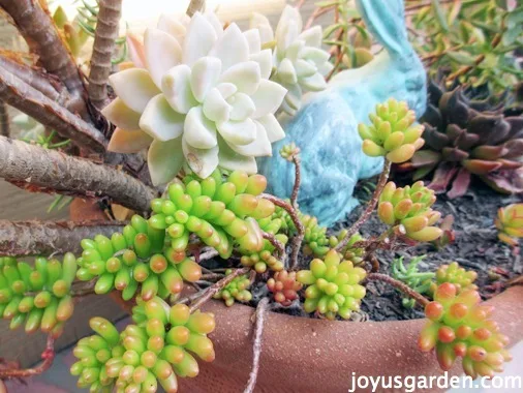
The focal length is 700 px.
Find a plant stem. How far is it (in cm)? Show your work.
Pixel: (369, 206)
Edges: (339, 250), (390, 161)
Size in pixels = sqrt((390 - 339)^2 + (250 - 161)^2) = 103 px
True size: about 5.7 cm
Depth = focal length * true size / size in pixels = 700 * 5.7 / 103 = 38.7 cm
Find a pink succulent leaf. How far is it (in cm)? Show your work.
Pixel: (481, 165)
Edges: (462, 164), (500, 167)
Size in pixels = sqrt((500 - 462)^2 + (167 - 164)^2) = 38 px
True size: about 2.9 cm
Depth = focal length * true size / size in pixels = 700 * 2.9 / 38 = 53.4 cm
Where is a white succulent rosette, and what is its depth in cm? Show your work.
Pixel: (197, 99)
Edges: (106, 116), (280, 85)
Size in pixels = sqrt((280 - 106)^2 + (116 - 85)^2) = 177 px
True size: about 9.0 cm
Depth = focal length * true size / size in pixels = 700 * 9.0 / 177 = 35.6 cm
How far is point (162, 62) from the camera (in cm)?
35.6
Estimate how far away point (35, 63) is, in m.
0.409
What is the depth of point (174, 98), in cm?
34.7
